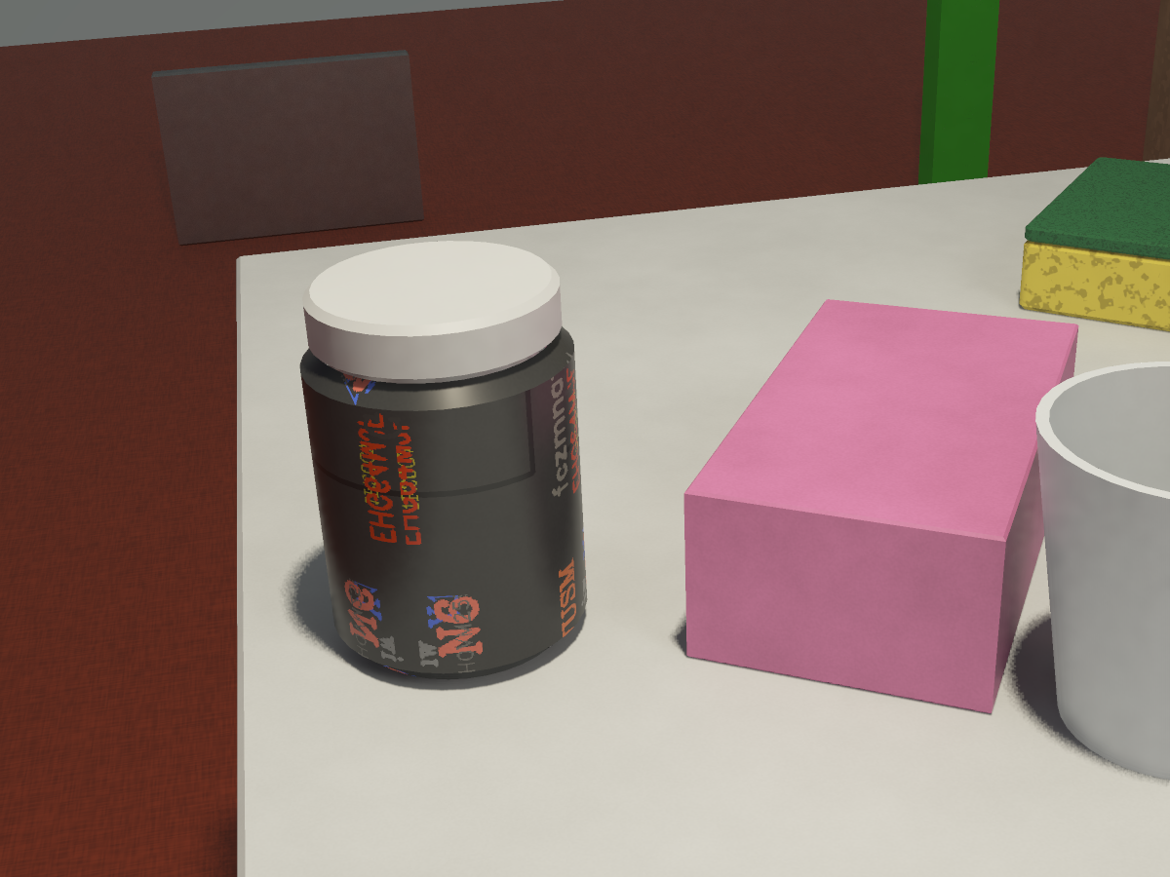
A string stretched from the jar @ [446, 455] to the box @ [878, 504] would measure 0.1m.
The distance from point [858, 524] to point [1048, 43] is 3.8m.
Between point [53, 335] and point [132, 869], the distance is 1.3m.
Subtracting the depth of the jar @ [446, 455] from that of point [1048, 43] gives 3.5m.
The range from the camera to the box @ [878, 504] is 0.4m.
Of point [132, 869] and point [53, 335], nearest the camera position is point [132, 869].
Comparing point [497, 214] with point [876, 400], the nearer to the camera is point [876, 400].
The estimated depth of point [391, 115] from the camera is 2.7m.
